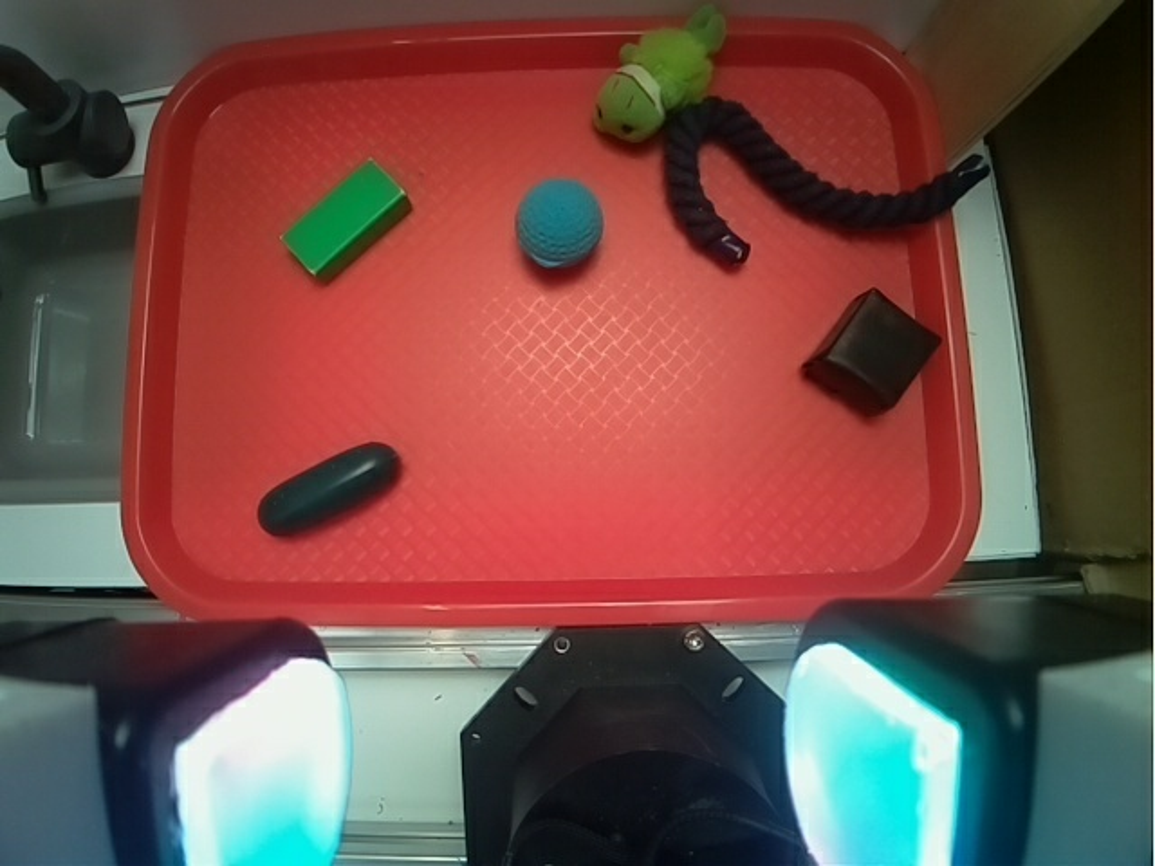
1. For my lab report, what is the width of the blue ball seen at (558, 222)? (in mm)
Best guess: 39 mm.
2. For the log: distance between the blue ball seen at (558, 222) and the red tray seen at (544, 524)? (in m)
Straight line: 0.138 m.
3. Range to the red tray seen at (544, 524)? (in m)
The red tray seen at (544, 524) sits about 0.281 m away.
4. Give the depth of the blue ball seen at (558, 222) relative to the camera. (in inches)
About 10.4 in from the camera.
